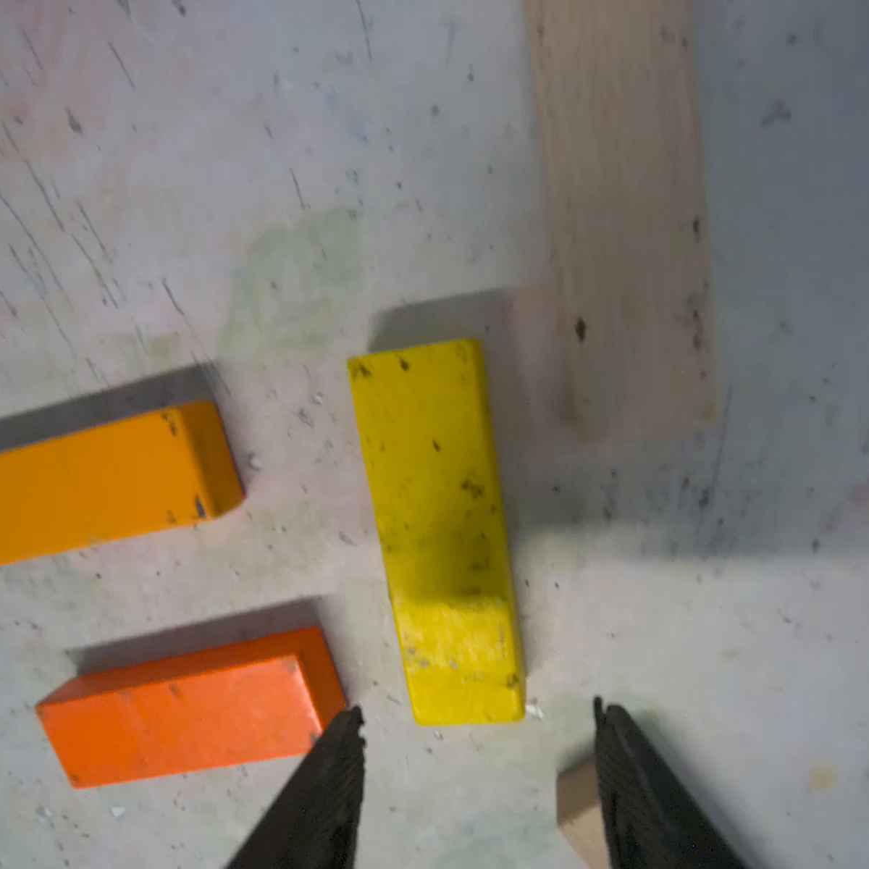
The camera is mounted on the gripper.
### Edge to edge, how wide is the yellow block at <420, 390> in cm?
3.0 centimetres

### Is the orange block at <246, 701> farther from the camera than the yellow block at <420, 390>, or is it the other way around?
the orange block

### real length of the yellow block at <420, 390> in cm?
8.8 centimetres

